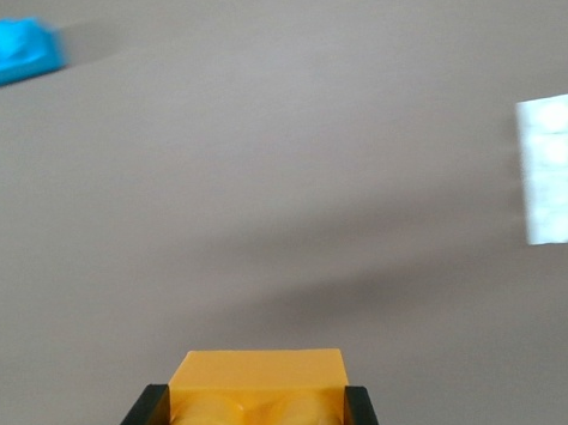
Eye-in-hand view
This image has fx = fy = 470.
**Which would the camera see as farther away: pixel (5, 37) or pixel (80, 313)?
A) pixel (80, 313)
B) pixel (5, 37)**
A) pixel (80, 313)

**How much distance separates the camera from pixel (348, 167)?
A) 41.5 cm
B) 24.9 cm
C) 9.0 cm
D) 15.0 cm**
A) 41.5 cm

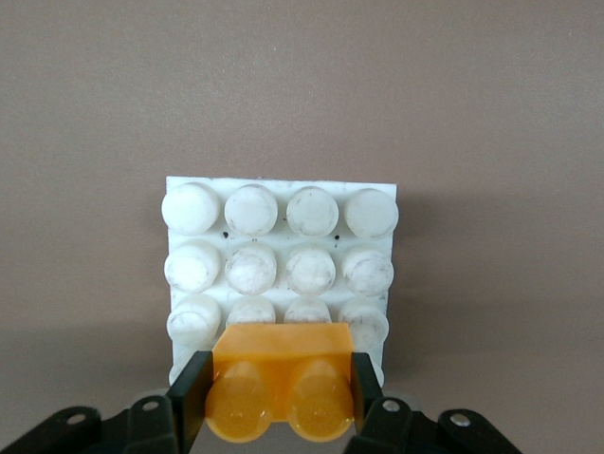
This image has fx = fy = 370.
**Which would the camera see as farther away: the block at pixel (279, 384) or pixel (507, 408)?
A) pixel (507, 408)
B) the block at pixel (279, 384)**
A) pixel (507, 408)

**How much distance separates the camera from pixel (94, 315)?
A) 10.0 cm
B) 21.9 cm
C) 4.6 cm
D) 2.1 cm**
B) 21.9 cm

